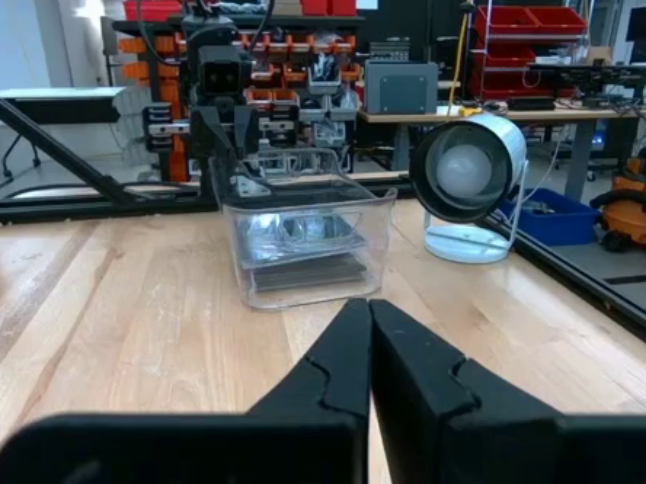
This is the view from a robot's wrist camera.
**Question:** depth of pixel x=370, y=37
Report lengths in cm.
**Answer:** 353.3 cm

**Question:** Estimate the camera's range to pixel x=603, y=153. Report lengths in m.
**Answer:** 3.471 m

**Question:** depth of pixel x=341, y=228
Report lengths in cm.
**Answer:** 46.4 cm

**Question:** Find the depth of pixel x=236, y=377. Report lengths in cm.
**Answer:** 36.3 cm

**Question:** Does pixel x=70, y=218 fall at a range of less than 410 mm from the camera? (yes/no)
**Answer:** No

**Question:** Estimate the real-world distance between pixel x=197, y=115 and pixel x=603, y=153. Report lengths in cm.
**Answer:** 371.8 cm

